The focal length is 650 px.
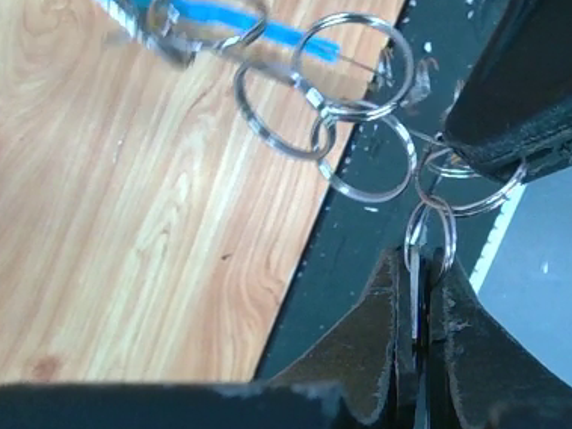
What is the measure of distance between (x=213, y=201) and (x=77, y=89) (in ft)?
0.298

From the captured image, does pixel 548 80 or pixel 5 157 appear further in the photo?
pixel 5 157

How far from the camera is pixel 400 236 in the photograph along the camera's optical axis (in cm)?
41.8

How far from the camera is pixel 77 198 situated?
0.372 metres

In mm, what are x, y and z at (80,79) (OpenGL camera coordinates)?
(-100, 68, -352)

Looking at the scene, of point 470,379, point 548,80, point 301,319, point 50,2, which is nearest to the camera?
point 470,379

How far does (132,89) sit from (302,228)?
12.5 centimetres

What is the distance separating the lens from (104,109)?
36.0 cm

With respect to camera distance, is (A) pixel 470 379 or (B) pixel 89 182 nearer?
(A) pixel 470 379

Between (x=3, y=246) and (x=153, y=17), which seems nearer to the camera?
(x=153, y=17)

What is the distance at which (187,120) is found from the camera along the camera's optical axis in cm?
37.0

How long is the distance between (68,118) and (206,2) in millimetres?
91

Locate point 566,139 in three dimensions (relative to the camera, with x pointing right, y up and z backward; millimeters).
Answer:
(50, 13, -109)

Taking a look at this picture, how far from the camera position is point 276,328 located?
42.5cm

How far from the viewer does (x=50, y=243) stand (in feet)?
1.240

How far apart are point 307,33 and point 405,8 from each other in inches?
2.55

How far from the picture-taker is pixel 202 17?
344 millimetres

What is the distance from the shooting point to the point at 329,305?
1.397 ft

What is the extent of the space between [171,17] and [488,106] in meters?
0.258

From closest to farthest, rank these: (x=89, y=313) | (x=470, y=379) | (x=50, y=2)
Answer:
(x=470, y=379), (x=50, y=2), (x=89, y=313)

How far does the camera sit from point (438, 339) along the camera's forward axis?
0.090m

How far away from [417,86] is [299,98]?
73mm

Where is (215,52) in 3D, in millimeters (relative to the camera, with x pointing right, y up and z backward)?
(-36, 86, -358)
